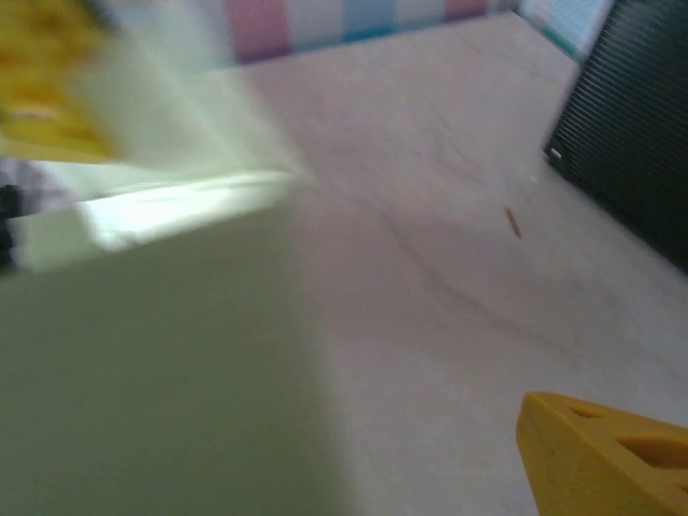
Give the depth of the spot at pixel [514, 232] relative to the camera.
0.413 m.
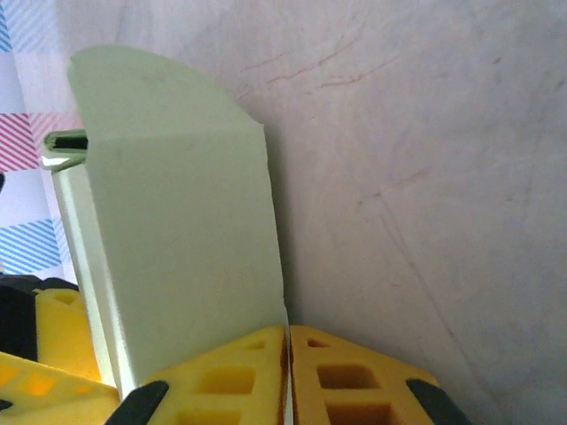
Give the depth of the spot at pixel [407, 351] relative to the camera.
0.074 m.
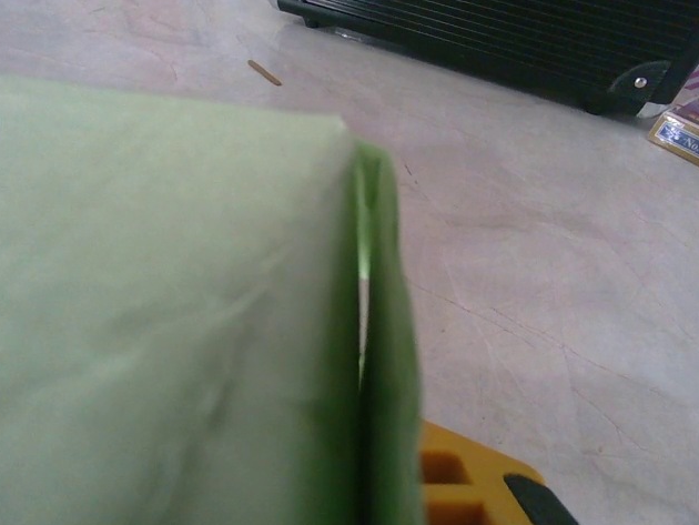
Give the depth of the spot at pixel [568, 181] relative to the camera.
0.243 m.
